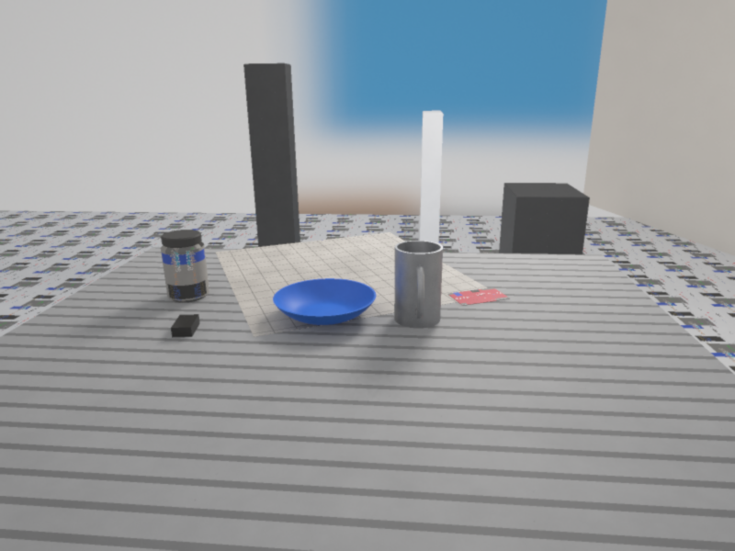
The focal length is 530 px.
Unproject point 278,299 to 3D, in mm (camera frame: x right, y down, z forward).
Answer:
(-133, 36, 797)

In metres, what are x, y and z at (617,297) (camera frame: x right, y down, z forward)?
(0.405, 0.035, 0.860)

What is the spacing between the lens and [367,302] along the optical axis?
2.629 feet

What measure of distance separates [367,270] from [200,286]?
0.30m

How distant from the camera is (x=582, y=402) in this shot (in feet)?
1.88

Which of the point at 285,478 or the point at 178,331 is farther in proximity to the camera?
the point at 178,331

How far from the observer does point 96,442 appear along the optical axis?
517 mm

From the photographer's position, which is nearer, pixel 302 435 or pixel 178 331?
pixel 302 435

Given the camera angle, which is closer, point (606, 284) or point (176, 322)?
point (176, 322)

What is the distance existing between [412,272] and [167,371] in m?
0.34

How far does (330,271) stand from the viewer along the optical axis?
996mm

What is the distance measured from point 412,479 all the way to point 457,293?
0.46 metres

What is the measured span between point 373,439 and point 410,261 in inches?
11.01

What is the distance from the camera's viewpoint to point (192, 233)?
2.780 ft

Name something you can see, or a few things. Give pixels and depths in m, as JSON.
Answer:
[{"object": "bowl", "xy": [324, 300], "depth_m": 0.843}, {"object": "mug", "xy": [414, 275], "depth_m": 0.729}, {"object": "block", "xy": [185, 325], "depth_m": 0.737}, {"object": "jar", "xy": [185, 265], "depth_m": 0.832}]

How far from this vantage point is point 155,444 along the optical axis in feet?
1.68

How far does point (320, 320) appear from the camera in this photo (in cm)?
73.0

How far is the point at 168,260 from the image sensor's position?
83.0cm
